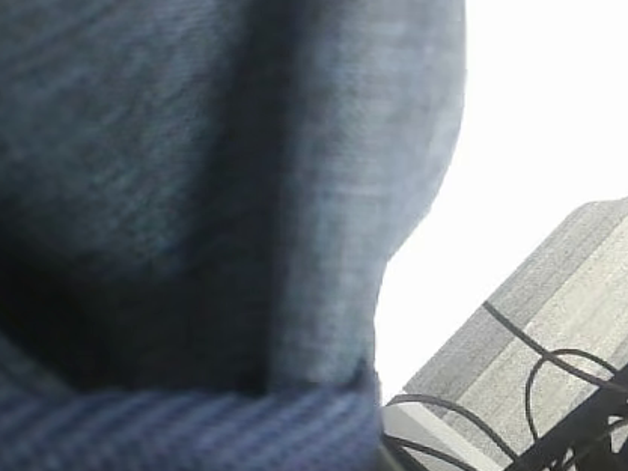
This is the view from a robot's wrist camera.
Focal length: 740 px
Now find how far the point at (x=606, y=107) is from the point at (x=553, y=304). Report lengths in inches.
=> around 45.2 in
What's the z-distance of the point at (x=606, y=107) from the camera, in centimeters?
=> around 42.5 cm
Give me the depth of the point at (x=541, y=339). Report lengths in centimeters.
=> around 149.7 cm
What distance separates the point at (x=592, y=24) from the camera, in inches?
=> around 16.1 in
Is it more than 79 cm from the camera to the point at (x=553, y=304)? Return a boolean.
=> true
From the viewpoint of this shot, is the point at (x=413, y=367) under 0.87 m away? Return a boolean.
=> true
